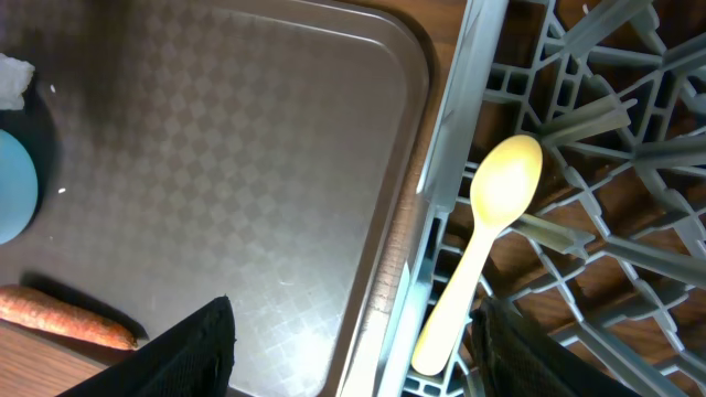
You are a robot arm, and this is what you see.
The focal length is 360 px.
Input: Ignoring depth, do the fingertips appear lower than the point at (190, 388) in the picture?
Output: no
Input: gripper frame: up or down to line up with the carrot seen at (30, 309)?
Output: down
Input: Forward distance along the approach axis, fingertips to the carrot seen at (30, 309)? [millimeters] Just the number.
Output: 140
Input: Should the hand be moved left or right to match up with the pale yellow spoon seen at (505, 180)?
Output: right
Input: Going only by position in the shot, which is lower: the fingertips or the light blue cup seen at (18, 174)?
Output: the fingertips
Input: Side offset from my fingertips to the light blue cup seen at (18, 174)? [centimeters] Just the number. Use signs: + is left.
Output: 26.2
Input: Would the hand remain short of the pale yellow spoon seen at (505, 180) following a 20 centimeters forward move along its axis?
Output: no
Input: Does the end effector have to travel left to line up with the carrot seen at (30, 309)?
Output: yes
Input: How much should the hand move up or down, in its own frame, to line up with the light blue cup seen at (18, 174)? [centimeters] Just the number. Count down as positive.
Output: 2.9
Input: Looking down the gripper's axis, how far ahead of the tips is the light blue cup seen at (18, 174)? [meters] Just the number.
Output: 0.187
